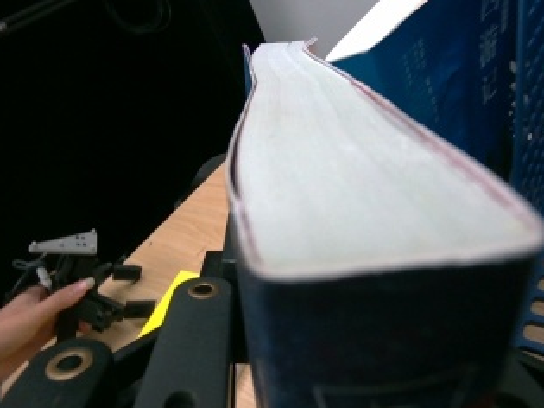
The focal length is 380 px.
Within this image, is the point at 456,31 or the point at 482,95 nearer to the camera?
the point at 456,31

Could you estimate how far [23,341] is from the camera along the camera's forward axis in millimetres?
412

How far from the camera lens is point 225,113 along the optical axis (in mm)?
1846

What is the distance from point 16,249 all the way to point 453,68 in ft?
4.755

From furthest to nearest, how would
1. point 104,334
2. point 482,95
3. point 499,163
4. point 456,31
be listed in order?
point 104,334
point 499,163
point 482,95
point 456,31

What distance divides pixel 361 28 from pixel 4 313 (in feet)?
1.563

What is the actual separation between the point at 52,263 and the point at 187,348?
46.7 cm

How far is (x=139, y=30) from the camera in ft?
4.866

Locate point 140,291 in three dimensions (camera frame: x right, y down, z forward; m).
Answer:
(-0.192, 0.128, 0.540)

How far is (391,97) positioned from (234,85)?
1570 mm

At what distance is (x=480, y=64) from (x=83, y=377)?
1.026ft

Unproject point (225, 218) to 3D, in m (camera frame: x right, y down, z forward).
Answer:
(-0.075, 0.023, 0.596)

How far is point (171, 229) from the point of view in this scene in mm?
643

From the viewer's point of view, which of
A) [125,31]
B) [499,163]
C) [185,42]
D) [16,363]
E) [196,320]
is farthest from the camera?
[185,42]

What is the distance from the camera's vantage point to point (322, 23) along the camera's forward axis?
1.607 m

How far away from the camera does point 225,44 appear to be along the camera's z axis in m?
1.587

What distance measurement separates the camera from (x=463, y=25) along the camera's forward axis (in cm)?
24.6

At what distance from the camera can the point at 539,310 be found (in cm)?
30.4

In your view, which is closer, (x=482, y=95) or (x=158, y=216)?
(x=482, y=95)

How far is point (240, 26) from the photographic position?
5.155ft

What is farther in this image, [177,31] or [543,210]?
[177,31]

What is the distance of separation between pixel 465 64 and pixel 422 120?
2.64 inches

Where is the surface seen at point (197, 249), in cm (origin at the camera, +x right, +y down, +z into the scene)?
(-11.2, 6.9, 56.3)
